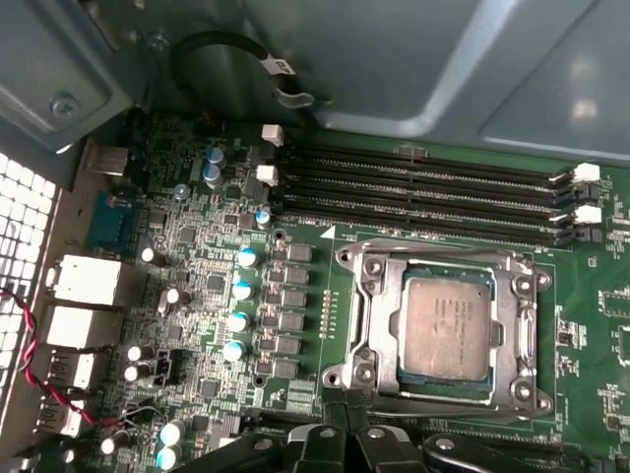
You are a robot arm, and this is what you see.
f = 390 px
For this photo, is point (95, 19) or the thin locking lever at (443, 247) closer to the camera? Reply in plain English.
=> Looking at point (95, 19) and the thin locking lever at (443, 247), the camera sits closer to point (95, 19).
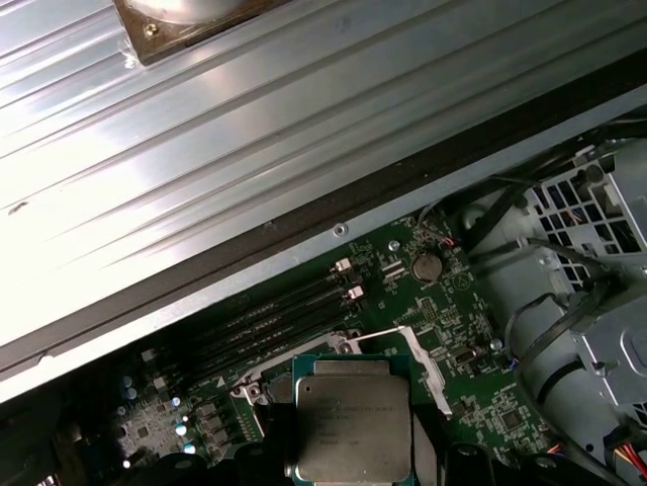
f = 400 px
For this photo, is point (113, 135) or point (45, 429) closer to the camera? Reply in plain English.
=> Looking at point (113, 135) and point (45, 429), the camera sits closer to point (45, 429).
